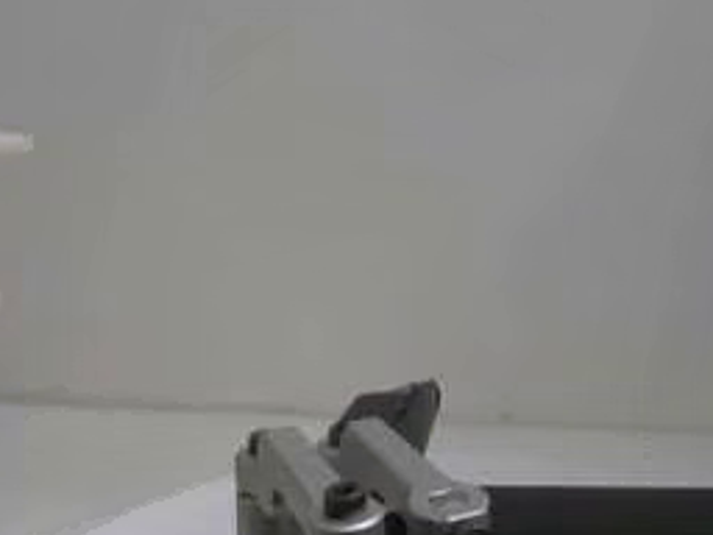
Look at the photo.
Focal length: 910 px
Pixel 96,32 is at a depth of 66 centimeters.
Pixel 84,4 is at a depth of 66 centimeters.
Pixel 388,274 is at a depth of 64 centimeters.
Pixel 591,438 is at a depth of 61 centimeters.
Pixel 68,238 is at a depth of 68 centimeters.
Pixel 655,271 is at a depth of 61 centimeters.
